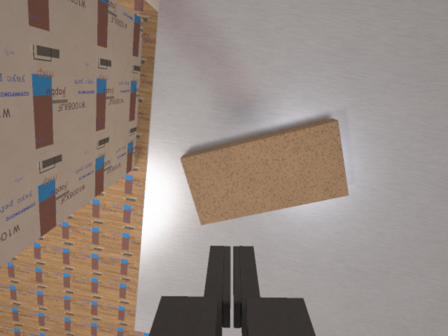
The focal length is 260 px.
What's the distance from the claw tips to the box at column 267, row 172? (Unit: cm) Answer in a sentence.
The distance from the fingertips to the box at column 267, row 172 is 25.5 centimetres.

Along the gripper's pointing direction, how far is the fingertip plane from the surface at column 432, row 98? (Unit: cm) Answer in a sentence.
The forward offset of the surface at column 432, row 98 from the gripper's fingertips along the approach axis is 26.2 centimetres.

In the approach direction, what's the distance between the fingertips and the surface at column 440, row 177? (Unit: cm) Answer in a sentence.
The approach depth from the fingertips to the surface at column 440, row 177 is about 25.8 centimetres.

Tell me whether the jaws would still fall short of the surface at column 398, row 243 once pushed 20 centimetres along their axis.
Yes

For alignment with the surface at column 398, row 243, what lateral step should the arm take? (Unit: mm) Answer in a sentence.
To line the gripper up with the surface at column 398, row 243, it needs to move 251 millimetres to the right.

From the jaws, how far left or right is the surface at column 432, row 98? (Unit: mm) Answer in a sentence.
Lining my fingers up with the surface at column 432, row 98 takes a sideways move of 253 millimetres to the right.

